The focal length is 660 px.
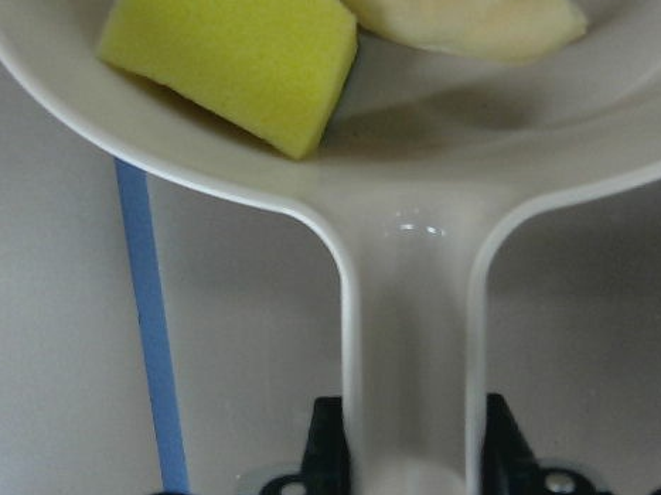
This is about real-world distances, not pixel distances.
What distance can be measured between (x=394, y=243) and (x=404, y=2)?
60 mm

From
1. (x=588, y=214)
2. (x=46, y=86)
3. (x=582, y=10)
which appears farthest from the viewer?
(x=588, y=214)

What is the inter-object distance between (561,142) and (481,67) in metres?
0.03

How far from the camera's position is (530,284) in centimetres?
21.2

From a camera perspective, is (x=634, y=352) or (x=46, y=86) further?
(x=634, y=352)

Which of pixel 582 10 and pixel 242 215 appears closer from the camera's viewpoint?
pixel 582 10

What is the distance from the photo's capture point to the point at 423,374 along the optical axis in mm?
142

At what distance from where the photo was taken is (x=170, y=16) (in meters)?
0.16

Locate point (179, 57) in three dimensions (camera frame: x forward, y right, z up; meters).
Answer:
(0.163, -0.036, 0.046)

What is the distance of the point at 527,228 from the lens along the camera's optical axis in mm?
208

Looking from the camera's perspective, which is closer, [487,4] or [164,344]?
[487,4]

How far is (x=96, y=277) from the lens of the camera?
22.9cm

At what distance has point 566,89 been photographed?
0.18 metres

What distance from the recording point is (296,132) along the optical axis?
0.17m

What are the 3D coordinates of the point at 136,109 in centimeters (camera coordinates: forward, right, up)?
(16.3, -4.6, 3.3)

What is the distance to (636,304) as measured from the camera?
0.21 metres

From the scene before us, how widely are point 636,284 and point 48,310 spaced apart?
0.648ft

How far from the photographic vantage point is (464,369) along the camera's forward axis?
0.14 m

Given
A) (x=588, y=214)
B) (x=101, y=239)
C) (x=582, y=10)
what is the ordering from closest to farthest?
(x=582, y=10), (x=588, y=214), (x=101, y=239)

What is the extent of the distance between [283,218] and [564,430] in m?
0.12

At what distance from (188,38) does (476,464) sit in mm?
117

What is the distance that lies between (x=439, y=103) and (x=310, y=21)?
4.7cm

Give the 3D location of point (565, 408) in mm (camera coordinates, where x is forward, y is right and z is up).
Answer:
(220, 80, -55)
